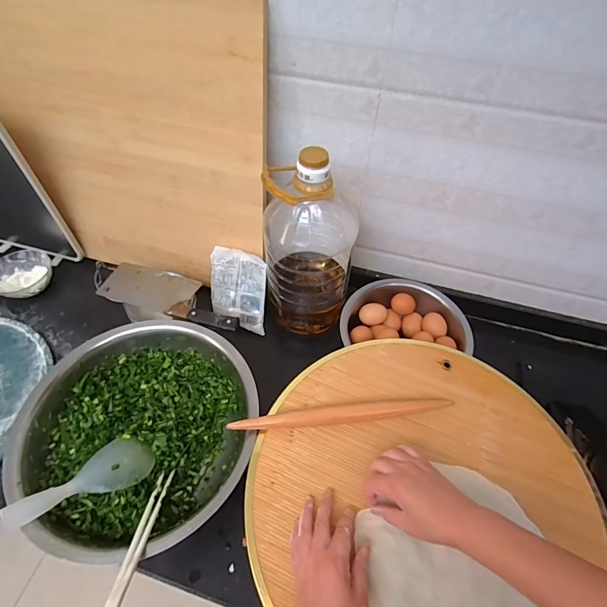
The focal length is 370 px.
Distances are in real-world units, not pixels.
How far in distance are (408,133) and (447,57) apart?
0.104m

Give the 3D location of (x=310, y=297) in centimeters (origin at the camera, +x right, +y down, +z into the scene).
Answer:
(1.3, -1.1, 67.4)

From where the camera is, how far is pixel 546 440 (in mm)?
528

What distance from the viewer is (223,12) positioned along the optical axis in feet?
1.575

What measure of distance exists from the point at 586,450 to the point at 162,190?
865mm

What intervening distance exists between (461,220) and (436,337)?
21.7 centimetres

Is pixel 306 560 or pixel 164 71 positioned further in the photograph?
pixel 164 71

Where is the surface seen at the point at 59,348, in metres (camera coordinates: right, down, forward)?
(-0.478, 0.088, 0.724)

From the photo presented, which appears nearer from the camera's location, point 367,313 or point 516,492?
point 516,492

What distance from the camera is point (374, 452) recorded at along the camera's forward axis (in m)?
0.513

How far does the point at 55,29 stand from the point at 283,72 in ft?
1.181

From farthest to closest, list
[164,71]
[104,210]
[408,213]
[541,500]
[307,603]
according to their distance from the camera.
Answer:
[104,210] → [408,213] → [164,71] → [541,500] → [307,603]

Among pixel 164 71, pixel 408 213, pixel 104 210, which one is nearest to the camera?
pixel 164 71

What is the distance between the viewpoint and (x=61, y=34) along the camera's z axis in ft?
1.851

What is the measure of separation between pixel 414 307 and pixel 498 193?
250 millimetres

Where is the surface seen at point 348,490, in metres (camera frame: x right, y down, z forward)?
(0.060, 0.245, 0.485)

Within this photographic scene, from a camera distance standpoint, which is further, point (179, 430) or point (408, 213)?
point (408, 213)

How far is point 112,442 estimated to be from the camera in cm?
54.9

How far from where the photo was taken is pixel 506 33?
1.435ft

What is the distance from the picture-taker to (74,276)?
82.7cm

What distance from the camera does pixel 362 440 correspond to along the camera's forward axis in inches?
20.66

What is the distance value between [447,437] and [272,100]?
22.45 inches

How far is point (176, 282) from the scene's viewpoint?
713 millimetres
